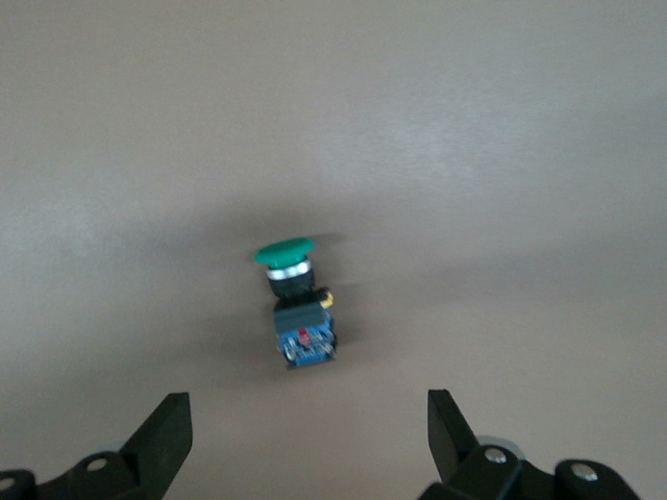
Q: Relative to my gripper, is the button at pixel x=299, y=303 on the left or the right?
A: left
Q: Please tell me the depth of the button at pixel x=299, y=303 as seen from the camera. Use millimetres.
A: 264 mm
